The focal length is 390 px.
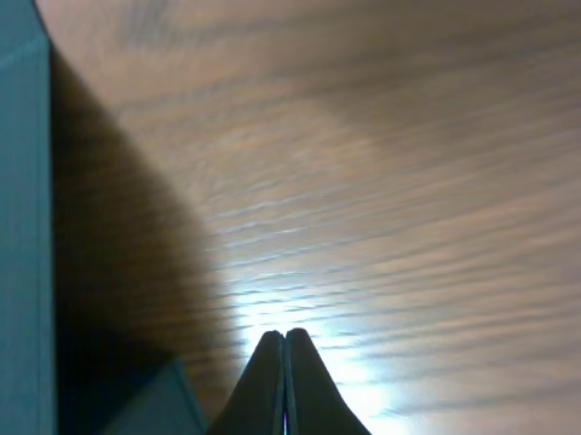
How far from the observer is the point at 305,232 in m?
0.179

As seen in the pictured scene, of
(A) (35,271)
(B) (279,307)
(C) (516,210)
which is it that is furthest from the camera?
(B) (279,307)

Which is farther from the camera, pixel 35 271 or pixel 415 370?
pixel 415 370

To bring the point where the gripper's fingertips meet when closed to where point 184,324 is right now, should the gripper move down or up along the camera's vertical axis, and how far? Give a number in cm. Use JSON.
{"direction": "down", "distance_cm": 1.9}

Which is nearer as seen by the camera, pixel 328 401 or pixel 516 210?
pixel 328 401

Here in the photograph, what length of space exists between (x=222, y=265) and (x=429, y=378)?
10.8cm

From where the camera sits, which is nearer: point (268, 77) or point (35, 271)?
point (35, 271)

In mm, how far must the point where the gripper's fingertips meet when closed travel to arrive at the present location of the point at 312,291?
88

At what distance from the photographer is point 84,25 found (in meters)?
0.182

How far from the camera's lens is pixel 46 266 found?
0.465 ft

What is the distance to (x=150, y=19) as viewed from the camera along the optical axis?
0.177 m

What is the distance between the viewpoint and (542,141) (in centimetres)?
15.9

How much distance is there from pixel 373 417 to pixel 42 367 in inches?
5.59

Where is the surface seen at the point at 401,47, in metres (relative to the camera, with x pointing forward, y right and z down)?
(0.162, 0.046, -0.070)

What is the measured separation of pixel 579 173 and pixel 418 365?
10.4 centimetres

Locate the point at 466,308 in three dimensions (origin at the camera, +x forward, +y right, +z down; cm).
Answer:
(17.3, 7.6, 4.0)

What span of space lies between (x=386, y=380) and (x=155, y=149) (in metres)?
0.153

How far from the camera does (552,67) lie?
0.508 feet

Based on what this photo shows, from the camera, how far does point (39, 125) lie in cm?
17.0

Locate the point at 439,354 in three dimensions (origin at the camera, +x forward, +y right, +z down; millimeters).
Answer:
(177, 67, 61)

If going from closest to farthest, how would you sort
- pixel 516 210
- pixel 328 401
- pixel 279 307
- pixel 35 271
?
pixel 328 401, pixel 35 271, pixel 516 210, pixel 279 307

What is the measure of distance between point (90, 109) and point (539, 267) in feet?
0.706

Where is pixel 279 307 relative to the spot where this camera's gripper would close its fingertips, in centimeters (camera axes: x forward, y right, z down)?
(9.1, -0.3, 0.8)

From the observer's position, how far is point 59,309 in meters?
0.205

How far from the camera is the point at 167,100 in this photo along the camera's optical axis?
0.592ft

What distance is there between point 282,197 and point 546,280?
0.383ft

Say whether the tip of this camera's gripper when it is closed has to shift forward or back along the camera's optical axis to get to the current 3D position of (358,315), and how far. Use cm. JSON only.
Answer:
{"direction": "forward", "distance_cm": 8.6}
